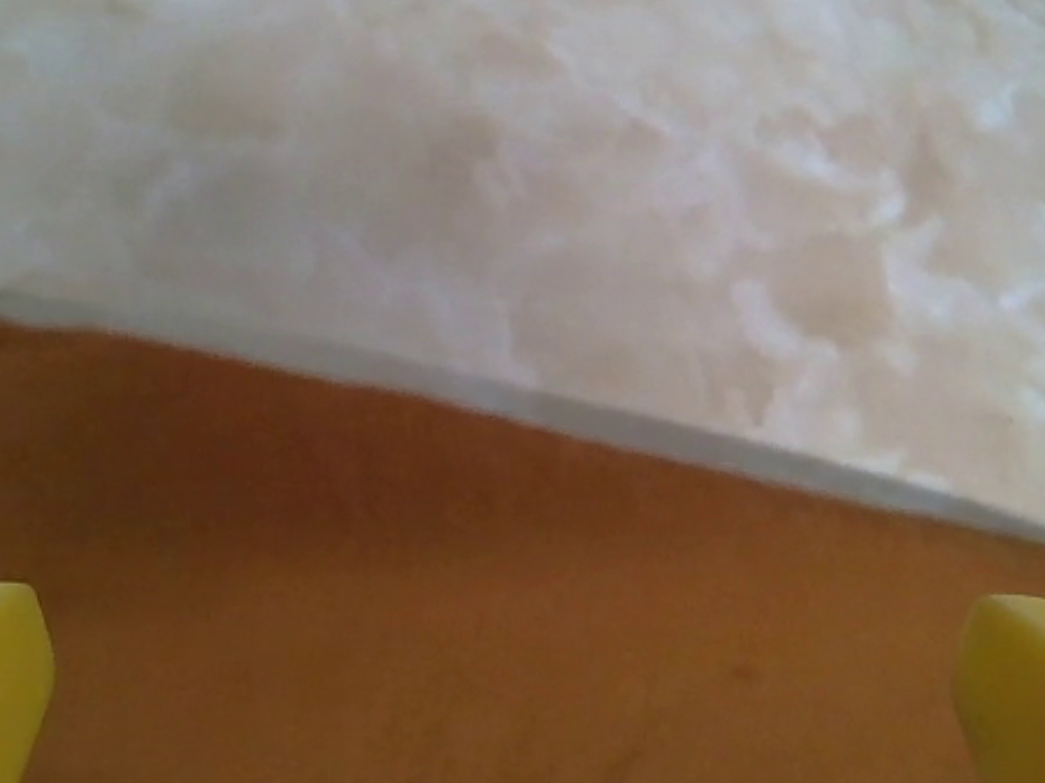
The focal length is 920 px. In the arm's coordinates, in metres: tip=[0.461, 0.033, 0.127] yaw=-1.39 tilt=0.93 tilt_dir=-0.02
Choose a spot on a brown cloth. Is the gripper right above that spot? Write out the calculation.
Brown cloth: at (465, 621)
Spot straight below the gripper: (375, 683)
Gap right in the image ≈ 0.017 m
Gap up in the image ≈ 0.012 m
Image right, in the arm's axes = (cos(yaw), sin(yaw)) = (cos(-1.39), sin(-1.39)) = (0.180, -0.984)
Image up, in the arm's axes = (-sin(yaw), cos(yaw)) = (0.984, 0.180)
Move = gap right · image right + gap up · image up = 0.017 · (0.180, -0.984) + 0.012 · (0.984, 0.180) = (0.015, -0.015) m
Target = tip + move = (0.461, 0.033) + (0.015, -0.015) = (0.476, 0.018) m
Length of the move = √(0.015² + (-0.015)²) = 0.021 m
Lined up (within 0.02 m)? 0.021 ≥ 0.02, so no
